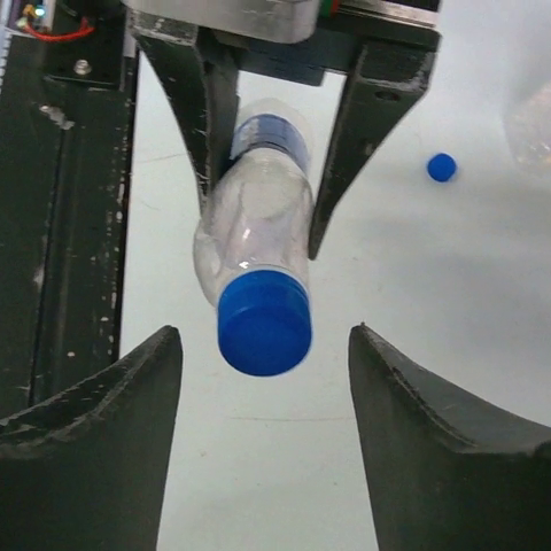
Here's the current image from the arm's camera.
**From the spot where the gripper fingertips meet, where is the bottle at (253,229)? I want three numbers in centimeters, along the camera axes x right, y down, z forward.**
(-0.4, -3.5, 2.6)

